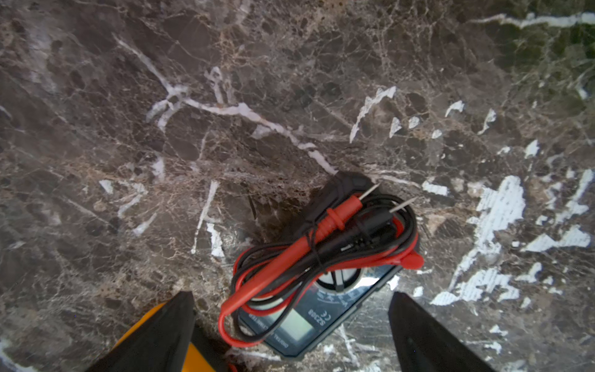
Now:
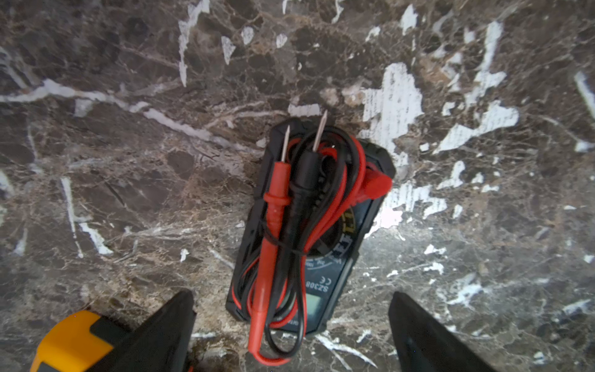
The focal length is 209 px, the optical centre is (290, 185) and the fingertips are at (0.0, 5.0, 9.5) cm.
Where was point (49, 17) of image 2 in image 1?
[269, 61]
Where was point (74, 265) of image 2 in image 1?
[181, 258]
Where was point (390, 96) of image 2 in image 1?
[502, 198]
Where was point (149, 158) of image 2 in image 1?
[295, 187]
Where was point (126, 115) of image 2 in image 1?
[293, 149]
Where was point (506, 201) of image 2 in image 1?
[565, 305]
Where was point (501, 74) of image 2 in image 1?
[585, 207]
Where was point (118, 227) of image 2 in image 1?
[241, 236]
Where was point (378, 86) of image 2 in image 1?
[495, 188]
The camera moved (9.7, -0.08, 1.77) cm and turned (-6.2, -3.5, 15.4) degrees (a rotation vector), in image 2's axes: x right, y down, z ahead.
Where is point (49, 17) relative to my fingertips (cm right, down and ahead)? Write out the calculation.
In image 1: (269, 61)
Lens distortion: small
With the camera's turn undone = (269, 61) rotated by (6.2, 3.5, -15.4) degrees = (243, 39)
Shift in x = 243 − 49 = 194 px
Pixels from centre = 243 − 290 = -47 px
Depth = (focal length × move right − pixels from centre × move ahead) / shift = (209 × 9.7 − (-47) × 1.77) / 194 = (2027.3 − (-83.19)) / 194 = 2110.49 / 194 = 10.9 cm
Right of the camera ≈ -12.6 cm
Down from the camera ≈ -8.3 cm
Offset = (right, down, depth) − fingertips = (-12.6, -8.3, 10.9) − (0.0, 5.0, 9.5) = (-12.6, -13.3, 1.4) cm
Between the fingers? no
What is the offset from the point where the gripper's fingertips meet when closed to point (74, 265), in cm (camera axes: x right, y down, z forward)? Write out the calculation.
In image 1: (181, 258)
Lens distortion: small
With the camera's turn undone = (181, 258) rotated by (6.2, 3.5, -15.4) degrees = (219, 255)
Shift in x = 219 − 74 = 145 px
Pixels from centre = 219 − 290 = -71 px
Depth = (focal length × move right − pixels from centre × move ahead) / shift = (209 × 9.7 − (-71) × 1.77) / 145 = (2027.3 − (-125.67)) / 145 = 2152.97 / 145 = 14.8 cm
Right of the camera ≈ -15.4 cm
Down from the camera ≈ 5.4 cm
Offset = (right, down, depth) − fingertips = (-15.4, 5.4, 14.8) − (0.0, 5.0, 9.5) = (-15.4, 0.4, 5.3) cm
Between the fingers? no
